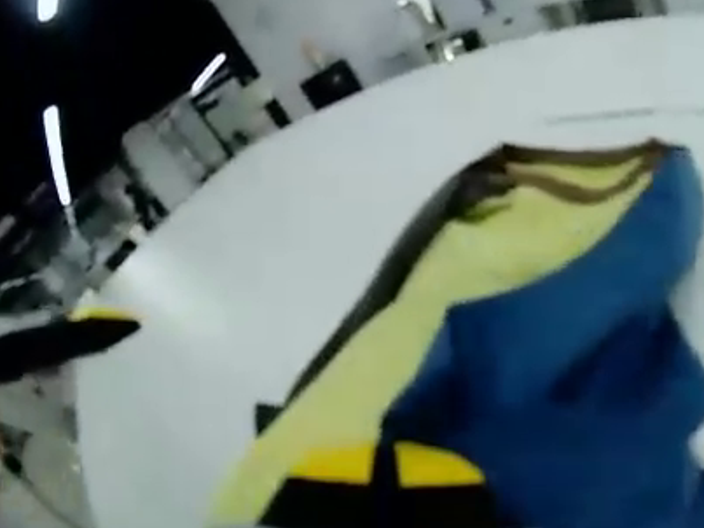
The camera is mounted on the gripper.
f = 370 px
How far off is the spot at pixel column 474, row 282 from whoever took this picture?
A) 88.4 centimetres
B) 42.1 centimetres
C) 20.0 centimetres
C)
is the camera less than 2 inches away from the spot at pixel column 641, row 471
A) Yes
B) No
B)
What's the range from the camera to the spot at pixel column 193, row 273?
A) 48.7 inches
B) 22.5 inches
B)
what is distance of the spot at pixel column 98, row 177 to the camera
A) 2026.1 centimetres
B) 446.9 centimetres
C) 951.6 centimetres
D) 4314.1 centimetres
B)
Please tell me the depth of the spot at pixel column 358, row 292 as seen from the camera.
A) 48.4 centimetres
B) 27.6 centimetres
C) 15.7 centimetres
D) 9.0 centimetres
B)
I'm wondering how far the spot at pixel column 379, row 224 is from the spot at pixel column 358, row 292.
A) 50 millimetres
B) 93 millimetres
B)
